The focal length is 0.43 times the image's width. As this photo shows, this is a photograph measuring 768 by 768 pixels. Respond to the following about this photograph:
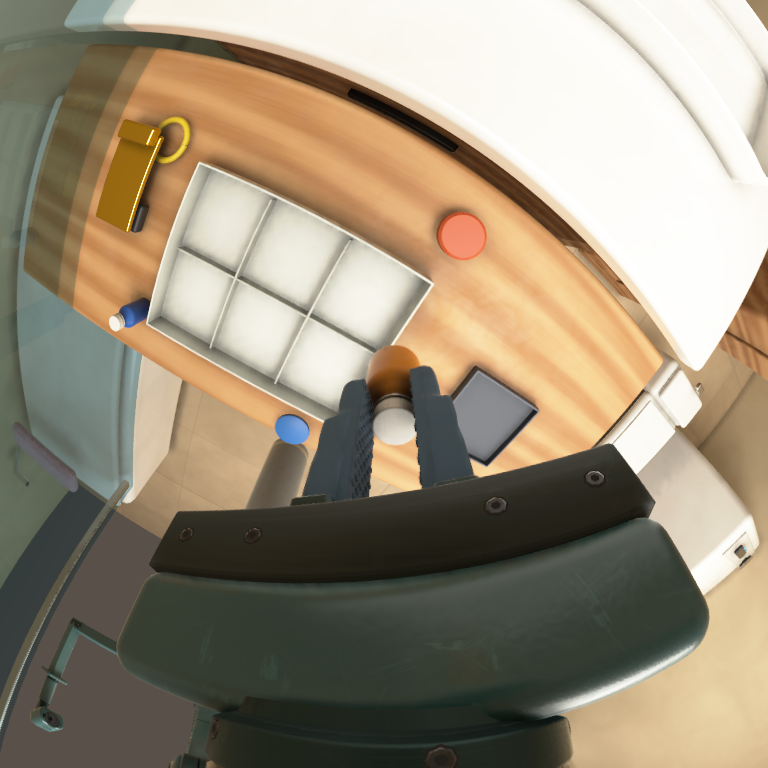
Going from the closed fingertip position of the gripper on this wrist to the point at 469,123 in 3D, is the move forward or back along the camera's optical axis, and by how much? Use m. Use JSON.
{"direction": "forward", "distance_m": 0.057}

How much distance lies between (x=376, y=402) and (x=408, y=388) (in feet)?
0.056

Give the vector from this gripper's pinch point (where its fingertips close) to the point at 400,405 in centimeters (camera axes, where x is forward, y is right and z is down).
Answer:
(-1.8, 0.3, 0.5)

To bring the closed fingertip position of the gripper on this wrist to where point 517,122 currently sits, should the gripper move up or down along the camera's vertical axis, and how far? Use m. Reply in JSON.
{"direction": "up", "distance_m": 0.229}

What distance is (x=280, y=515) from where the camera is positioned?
66 mm

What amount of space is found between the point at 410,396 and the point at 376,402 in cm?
1.7

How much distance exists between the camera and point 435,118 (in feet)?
0.741

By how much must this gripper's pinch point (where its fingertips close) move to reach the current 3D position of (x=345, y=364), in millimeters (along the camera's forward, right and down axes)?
(260, -52, -28)

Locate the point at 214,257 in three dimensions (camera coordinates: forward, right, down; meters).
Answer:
(0.345, -0.208, -0.155)

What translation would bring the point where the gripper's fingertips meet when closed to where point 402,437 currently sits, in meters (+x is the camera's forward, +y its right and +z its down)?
(-0.012, 0.004, 0.020)

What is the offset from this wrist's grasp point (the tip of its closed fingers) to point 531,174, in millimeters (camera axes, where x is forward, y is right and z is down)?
(77, 127, -189)

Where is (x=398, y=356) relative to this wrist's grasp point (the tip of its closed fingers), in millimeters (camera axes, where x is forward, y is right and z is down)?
(15, 4, -18)

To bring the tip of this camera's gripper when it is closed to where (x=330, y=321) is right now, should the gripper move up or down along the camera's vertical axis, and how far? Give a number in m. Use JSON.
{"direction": "up", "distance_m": 0.078}

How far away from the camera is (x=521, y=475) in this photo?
0.197 ft

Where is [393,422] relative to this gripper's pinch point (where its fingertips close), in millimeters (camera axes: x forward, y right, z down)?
(-16, 0, 13)

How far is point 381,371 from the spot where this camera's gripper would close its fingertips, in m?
0.011

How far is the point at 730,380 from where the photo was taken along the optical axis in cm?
125.9

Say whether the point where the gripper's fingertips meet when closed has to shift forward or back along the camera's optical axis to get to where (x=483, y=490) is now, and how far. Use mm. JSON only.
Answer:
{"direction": "back", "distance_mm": 93}

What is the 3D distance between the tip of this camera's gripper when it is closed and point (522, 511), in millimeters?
104

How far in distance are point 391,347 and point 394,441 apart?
59 mm
